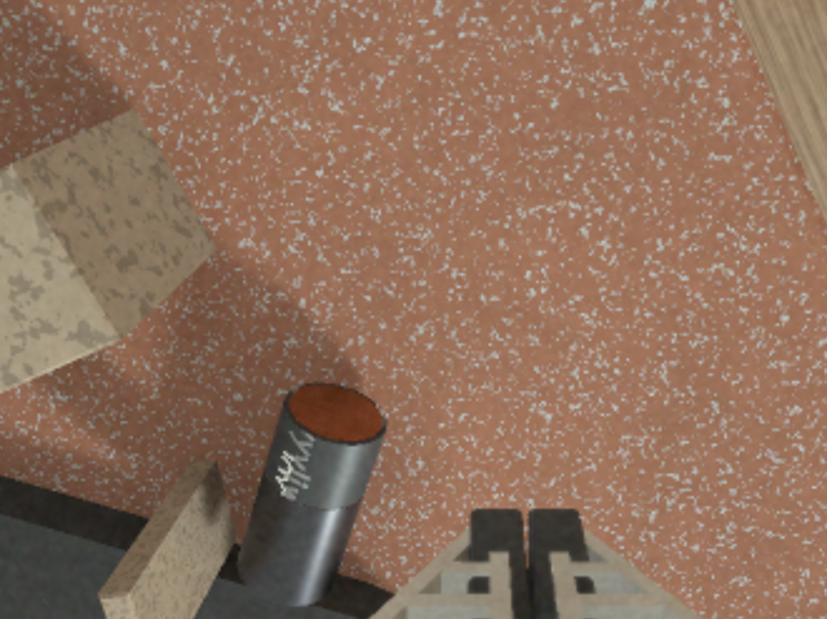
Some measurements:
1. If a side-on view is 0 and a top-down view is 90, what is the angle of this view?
65°.
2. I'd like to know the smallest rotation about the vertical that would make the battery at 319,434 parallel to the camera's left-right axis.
73°.
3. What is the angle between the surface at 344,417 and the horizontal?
90°.
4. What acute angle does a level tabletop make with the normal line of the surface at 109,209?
0°.
